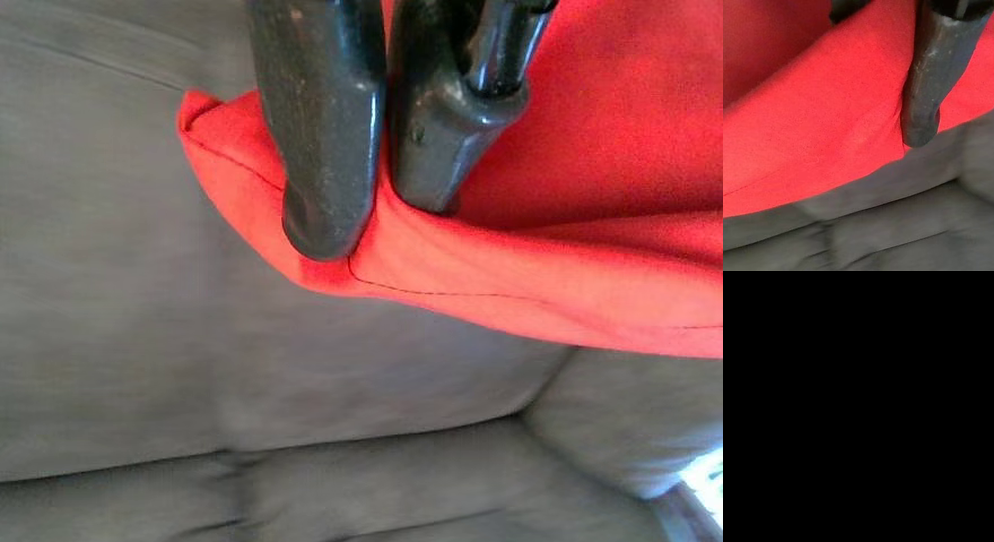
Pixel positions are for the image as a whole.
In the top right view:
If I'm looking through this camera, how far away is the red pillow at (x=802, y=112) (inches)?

around 2.3 in

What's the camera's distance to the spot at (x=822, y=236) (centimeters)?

around 82.5 cm

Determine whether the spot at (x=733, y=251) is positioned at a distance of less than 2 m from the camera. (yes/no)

yes

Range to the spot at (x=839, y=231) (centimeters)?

around 79.2 cm

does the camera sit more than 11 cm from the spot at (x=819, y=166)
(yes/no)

no

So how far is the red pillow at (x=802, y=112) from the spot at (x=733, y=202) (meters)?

around 0.052 m

